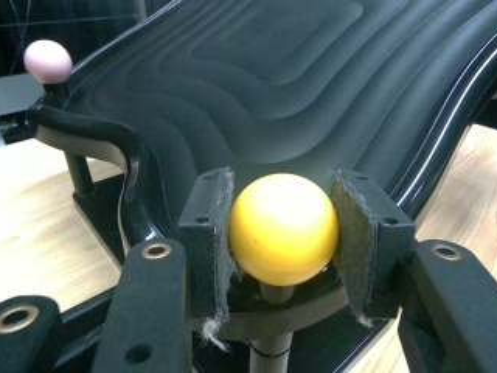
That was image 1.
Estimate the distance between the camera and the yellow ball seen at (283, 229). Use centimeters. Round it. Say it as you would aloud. Eight centimetres.
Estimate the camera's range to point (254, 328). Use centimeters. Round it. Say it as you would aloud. Ten centimetres.
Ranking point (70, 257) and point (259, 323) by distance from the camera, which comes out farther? Point (70, 257).
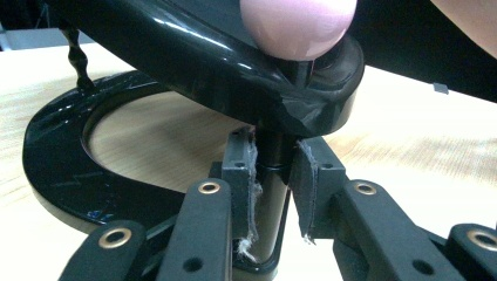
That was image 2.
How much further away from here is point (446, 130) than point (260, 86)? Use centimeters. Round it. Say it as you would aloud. Twenty centimetres.
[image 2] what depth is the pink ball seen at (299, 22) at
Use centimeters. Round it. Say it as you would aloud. Seven centimetres.
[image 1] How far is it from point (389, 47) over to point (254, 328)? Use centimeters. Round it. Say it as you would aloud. Sixteen centimetres.
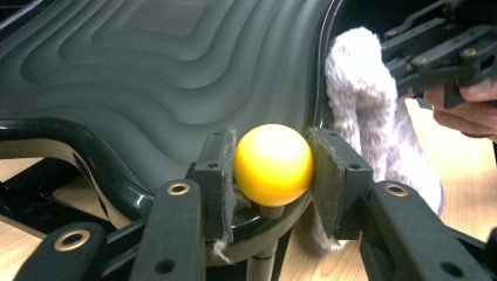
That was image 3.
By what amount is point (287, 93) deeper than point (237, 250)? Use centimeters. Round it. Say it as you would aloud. Seven centimetres.
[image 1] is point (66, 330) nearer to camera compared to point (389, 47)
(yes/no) Yes.
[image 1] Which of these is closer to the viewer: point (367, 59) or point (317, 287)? Point (317, 287).
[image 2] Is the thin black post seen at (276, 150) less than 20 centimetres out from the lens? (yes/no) Yes.
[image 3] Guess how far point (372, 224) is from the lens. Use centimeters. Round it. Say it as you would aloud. Seven centimetres.
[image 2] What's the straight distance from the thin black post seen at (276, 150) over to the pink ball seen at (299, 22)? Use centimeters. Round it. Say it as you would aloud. Four centimetres.
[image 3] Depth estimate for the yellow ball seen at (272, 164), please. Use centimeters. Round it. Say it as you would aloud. Nine centimetres.
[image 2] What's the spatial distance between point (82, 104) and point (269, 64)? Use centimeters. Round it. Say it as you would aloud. Twenty-three centimetres.
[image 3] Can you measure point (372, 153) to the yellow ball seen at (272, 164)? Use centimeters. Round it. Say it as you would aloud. Ten centimetres.
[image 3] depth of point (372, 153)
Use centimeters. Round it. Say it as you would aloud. Sixteen centimetres.
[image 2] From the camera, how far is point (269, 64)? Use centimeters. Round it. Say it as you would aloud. Ten centimetres.
